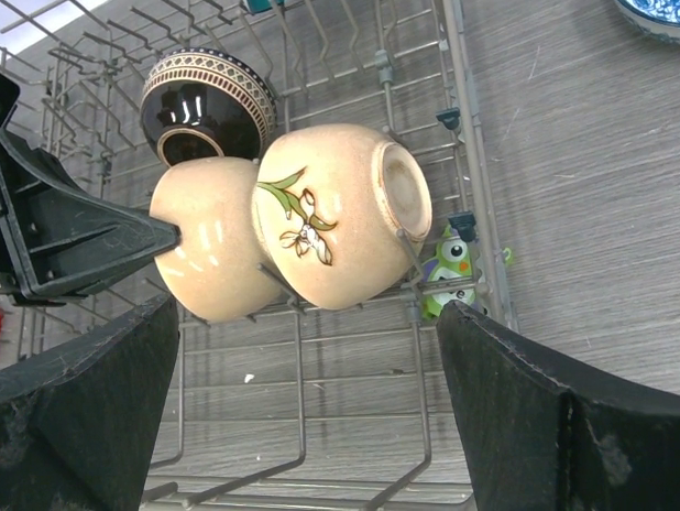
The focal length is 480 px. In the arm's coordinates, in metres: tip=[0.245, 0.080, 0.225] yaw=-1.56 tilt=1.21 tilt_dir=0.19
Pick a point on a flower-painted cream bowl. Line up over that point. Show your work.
Flower-painted cream bowl: pixel (340, 191)
Going straight down, the gripper lands at: (444, 359)
Gap right in the picture ≈ -0.021 m
Gap up in the picture ≈ 0.077 m
Picture right, in the arm's axes = (cos(yaw), sin(yaw)) = (cos(-1.56), sin(-1.56)) = (0.011, -1.000)
Picture up, in the arm's axes = (-sin(yaw), cos(yaw)) = (1.000, 0.011)
Move = gap right × picture right + gap up × picture up = -0.021 × (0.011, -1.000) + 0.077 × (1.000, 0.011) = (0.077, 0.022) m
Goal = tip + move = (0.245, 0.080) + (0.077, 0.022) = (0.322, 0.102) m
Length of the move = √(0.077² + 0.022²) = 0.080 m
Lined up to begin with (within 0.02 m)? 0.080 ≥ 0.02, so no
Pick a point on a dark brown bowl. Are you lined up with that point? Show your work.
Dark brown bowl: pixel (207, 98)
Going straight down, the gripper lands at: (444, 359)
Gap right in the picture ≈ -0.134 m
Gap up in the picture ≈ 0.181 m
Picture right, in the arm's axes = (cos(yaw), sin(yaw)) = (cos(-1.56), sin(-1.56)) = (0.011, -1.000)
Picture up, in the arm's axes = (-sin(yaw), cos(yaw)) = (1.000, 0.011)
Move = gap right × picture right + gap up × picture up = -0.134 × (0.011, -1.000) + 0.181 × (1.000, 0.011) = (0.180, 0.136) m
Goal = tip + move = (0.245, 0.080) + (0.180, 0.136) = (0.425, 0.216) m
Length of the move = √(0.180² + 0.136²) = 0.226 m
Lined up (within 0.02 m)? 0.226 ≥ 0.02, so no
